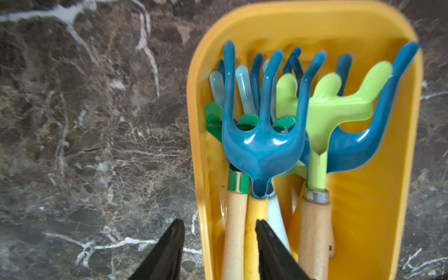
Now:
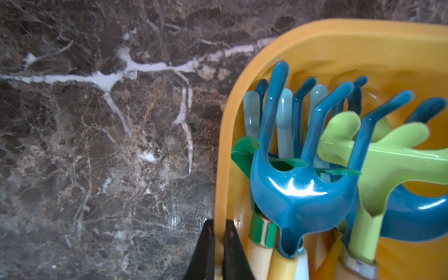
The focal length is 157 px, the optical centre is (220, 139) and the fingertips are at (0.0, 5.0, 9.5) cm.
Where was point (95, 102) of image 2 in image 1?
[60, 36]
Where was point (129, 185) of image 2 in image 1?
[103, 115]
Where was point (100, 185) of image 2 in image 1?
[75, 119]
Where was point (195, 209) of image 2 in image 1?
[168, 131]
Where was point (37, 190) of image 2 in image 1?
[15, 130]
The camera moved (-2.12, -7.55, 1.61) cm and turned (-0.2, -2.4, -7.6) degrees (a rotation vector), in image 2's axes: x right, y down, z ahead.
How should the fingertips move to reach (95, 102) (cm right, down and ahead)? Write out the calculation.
In image 1: (60, 36)
Lens distortion: small
With the camera's turn undone = (60, 36) rotated by (0.2, 2.4, 7.6) degrees = (87, 20)
Disparity in y = 20 - 102 = -82 px
Pixels from centre = 20 - 139 = -119 px
Depth = (focal length × move down - pixels from centre × move ahead) / disparity = (157 × (-7.55) - (-119) × 1.61) / (-82) = (-1185.35 - (-191.59)) / (-82) = -993.76 / (-82) = 12.1 cm
Right of the camera ≈ -9.6 cm
Down from the camera ≈ -2.6 cm
From the fingertips = (right, down, depth) - fingertips = (-9.6, -2.6, 12.1) - (0.0, 5.0, 9.5) = (-9.6, -7.6, 2.6) cm
Would the fingertips close on that exact spot? no
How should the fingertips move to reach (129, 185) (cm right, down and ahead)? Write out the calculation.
In image 1: (103, 115)
Lens distortion: small
With the camera's turn undone = (103, 115) rotated by (0.2, 2.4, 7.6) degrees = (117, 101)
Disparity in y = 101 - 185 = -84 px
Pixels from centre = 101 - 139 = -38 px
Depth = (focal length × move down - pixels from centre × move ahead) / disparity = (157 × (-7.55) - (-38) × 1.61) / (-84) = (-1185.35 - (-61.18)) / (-84) = -1124.17 / (-84) = 13.4 cm
Right of the camera ≈ -7.7 cm
Down from the camera ≈ 3.7 cm
From the fingertips = (right, down, depth) - fingertips = (-7.7, 3.7, 13.4) - (0.0, 5.0, 9.5) = (-7.7, -1.3, 3.9) cm
Would the fingertips close on that exact spot? no
